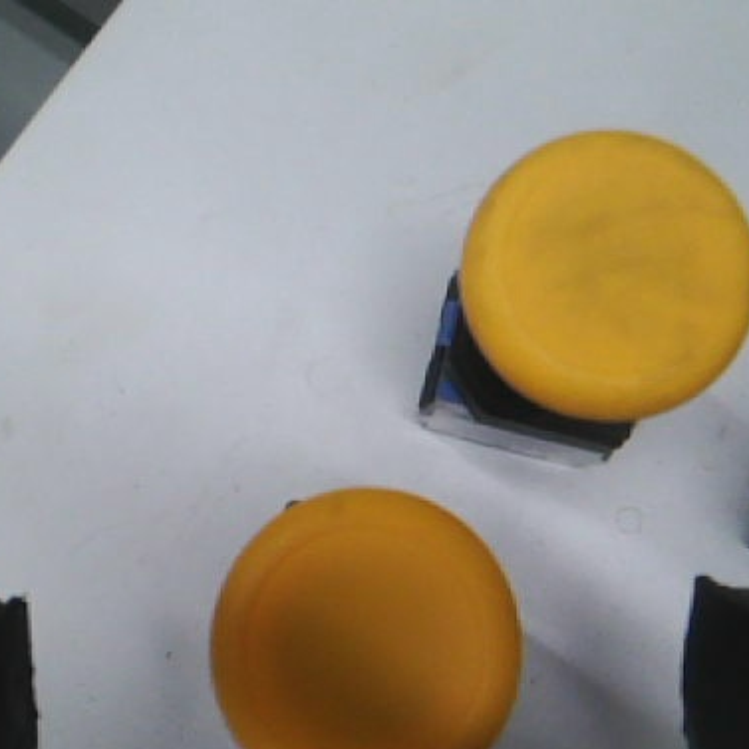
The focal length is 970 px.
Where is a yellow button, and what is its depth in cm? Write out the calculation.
Position in the image: (366, 644)
Edges: (211, 649), (519, 649)
Apparent size = 519 - 211 = 308 px
Actual size ≈ 3.7 cm
Distance = focal length * actual size / apparent size = 970 * 3.7 / 308 = 11.7 cm
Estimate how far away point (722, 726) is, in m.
0.099
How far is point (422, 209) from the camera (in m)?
0.203
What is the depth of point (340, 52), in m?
0.209
